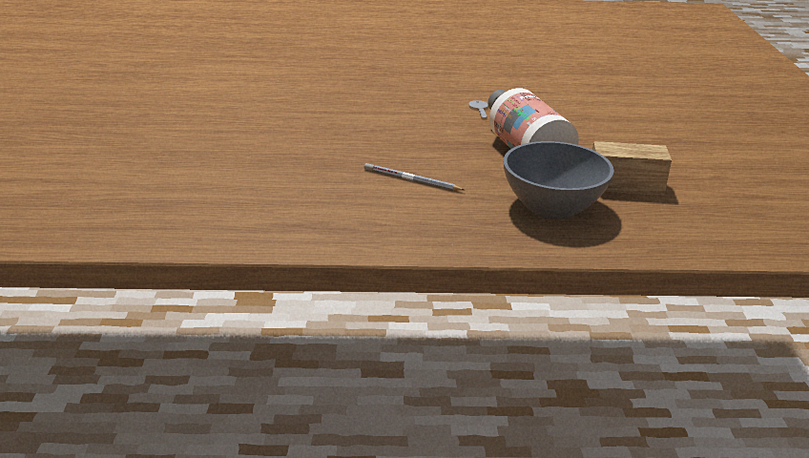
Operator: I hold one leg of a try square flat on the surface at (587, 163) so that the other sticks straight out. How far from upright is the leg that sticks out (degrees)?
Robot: 69°.
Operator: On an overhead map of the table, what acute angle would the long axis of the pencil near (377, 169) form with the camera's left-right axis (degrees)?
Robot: 25°.
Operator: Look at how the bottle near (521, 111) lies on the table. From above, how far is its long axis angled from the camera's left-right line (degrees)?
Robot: 70°.
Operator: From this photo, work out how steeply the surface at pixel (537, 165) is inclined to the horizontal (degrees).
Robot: 60°.
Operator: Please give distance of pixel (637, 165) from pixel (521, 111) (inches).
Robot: 6 inches.
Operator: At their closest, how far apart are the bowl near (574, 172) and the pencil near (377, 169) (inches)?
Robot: 2 inches.
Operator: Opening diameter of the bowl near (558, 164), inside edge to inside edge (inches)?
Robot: 4 inches.
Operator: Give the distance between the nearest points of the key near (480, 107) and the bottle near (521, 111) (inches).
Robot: 1 inch.
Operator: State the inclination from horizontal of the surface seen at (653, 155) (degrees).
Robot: 2°.
